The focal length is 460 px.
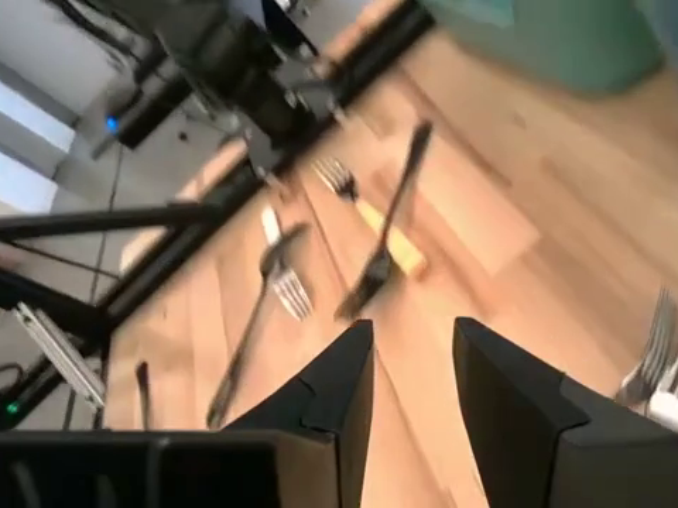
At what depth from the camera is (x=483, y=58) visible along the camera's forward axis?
40.8 centimetres

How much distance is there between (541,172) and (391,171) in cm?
14.3

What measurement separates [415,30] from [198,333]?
0.399m

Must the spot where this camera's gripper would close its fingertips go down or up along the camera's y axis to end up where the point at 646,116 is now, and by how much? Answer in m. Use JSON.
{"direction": "up", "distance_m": 0.106}

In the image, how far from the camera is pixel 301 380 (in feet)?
0.241

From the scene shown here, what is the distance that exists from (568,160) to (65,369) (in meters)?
0.580

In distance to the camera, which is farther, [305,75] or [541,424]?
[305,75]

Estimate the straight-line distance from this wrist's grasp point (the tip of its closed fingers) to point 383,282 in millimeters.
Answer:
240

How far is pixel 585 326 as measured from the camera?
0.771 feet

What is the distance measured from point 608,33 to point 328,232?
264mm

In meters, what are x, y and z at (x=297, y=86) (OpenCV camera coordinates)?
(-0.046, -0.188, 0.520)

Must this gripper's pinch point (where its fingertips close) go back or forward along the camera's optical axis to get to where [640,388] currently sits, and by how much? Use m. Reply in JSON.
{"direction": "forward", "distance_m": 0.095}

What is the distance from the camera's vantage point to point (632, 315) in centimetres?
22.2

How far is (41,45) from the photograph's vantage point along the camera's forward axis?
4504mm

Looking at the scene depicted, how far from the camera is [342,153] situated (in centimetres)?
48.4

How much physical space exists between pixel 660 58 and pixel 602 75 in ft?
0.125

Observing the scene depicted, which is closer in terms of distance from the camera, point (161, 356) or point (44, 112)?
point (161, 356)

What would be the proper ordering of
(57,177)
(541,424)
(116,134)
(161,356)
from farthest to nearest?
(57,177)
(116,134)
(161,356)
(541,424)

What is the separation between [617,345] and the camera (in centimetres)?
22.0

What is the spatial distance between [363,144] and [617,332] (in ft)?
1.011

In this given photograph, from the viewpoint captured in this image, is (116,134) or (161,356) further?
(116,134)

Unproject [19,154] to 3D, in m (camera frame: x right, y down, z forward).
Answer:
(-3.014, -0.943, 4.554)

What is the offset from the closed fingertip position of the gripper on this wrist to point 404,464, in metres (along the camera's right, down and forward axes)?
(0.020, 0.104, 0.156)

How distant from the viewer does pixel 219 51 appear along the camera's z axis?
44.6 cm

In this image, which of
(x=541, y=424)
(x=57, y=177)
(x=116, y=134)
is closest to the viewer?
(x=541, y=424)

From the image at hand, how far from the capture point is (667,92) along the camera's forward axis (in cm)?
27.2

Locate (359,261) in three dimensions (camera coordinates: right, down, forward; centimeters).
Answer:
(1.8, 0.6, 37.9)
